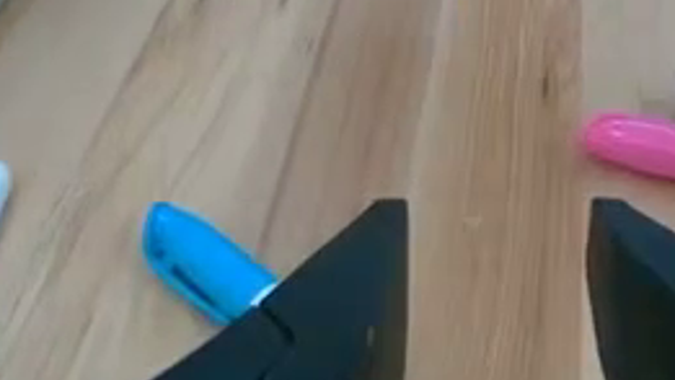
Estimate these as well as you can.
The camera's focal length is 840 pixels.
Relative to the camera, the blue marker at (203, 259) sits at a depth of 19.4 cm.
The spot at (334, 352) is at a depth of 6.8 cm.
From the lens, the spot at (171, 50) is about 25.8 cm away.
